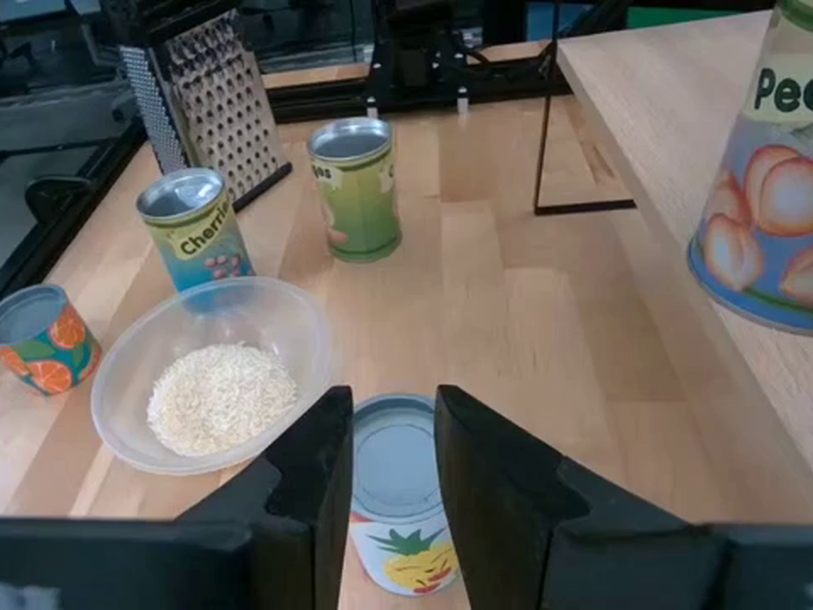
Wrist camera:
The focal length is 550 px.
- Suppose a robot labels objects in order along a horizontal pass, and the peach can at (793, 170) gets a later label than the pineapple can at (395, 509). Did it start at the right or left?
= left
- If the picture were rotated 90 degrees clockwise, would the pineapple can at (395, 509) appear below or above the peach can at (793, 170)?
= above
